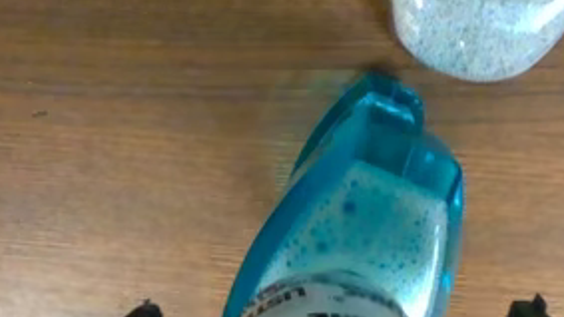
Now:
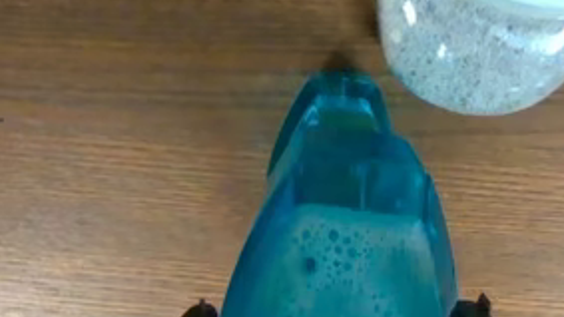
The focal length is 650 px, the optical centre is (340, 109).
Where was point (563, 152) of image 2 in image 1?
[560, 138]
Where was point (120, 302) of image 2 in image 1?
[151, 283]
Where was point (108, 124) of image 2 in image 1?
[142, 116]
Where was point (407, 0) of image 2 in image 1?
out of view
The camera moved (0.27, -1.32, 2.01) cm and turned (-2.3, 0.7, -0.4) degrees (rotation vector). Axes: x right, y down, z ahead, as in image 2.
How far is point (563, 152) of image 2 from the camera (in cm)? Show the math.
In image 1: (560, 138)
Lens distortion: small
Without the rotation = (560, 138) rotated by (2.3, -0.7, 0.4) degrees = (551, 113)
Parallax in y = 113 - 152 = -39 px
Pixels from centre = 113 - 109 = 4 px
Depth = (focal length * move down - pixels from centre * move ahead) / parallax = (650 * (-1.32) - 4 * 2.01) / (-39) = (-858 - 8.04) / (-39) = -866.04 / (-39) = 22.2 cm
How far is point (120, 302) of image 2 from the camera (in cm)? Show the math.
In image 1: (151, 283)
Lens distortion: small
Without the rotation = (151, 283) rotated by (2.3, -0.7, 0.4) degrees = (143, 255)
Parallax in y = 255 - 302 = -47 px
Pixels from centre = 255 - 109 = 146 px
Depth = (focal length * move down - pixels from centre * move ahead) / parallax = (650 * (-1.32) - 146 * 2.01) / (-47) = (-858 - 293.46) / (-47) = -1151.46 / (-47) = 24.5 cm
